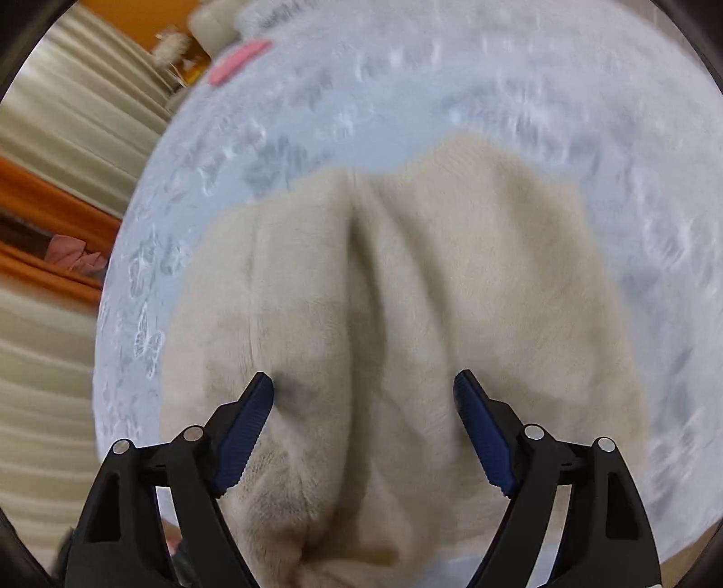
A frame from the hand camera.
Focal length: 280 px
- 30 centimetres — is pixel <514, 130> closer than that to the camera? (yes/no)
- Yes
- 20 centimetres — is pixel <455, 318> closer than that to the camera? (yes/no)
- Yes
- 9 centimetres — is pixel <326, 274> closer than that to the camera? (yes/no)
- No
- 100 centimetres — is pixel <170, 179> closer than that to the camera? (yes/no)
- Yes
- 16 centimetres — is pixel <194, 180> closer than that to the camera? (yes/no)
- No
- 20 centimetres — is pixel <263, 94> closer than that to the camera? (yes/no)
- No
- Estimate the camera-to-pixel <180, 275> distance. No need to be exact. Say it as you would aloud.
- Thirty centimetres
